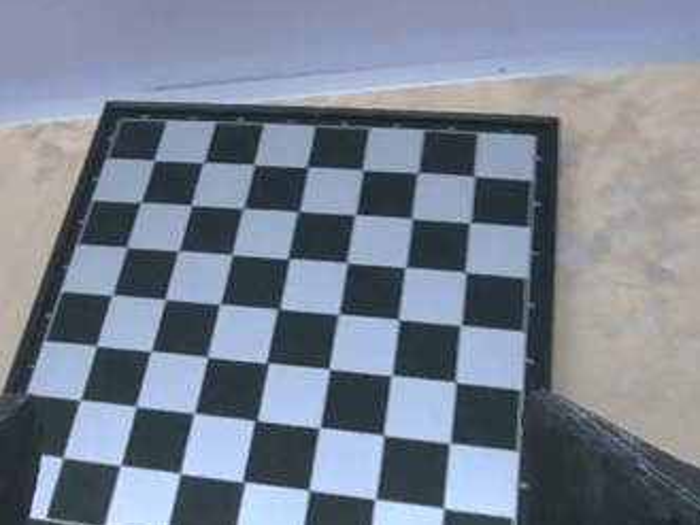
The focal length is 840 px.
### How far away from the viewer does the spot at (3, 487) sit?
That's 12.7 centimetres.

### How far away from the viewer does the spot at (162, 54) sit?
That's 62.4 centimetres.

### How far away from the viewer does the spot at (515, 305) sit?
That's 48.7 centimetres.

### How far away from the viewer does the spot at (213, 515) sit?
That's 43.5 centimetres.

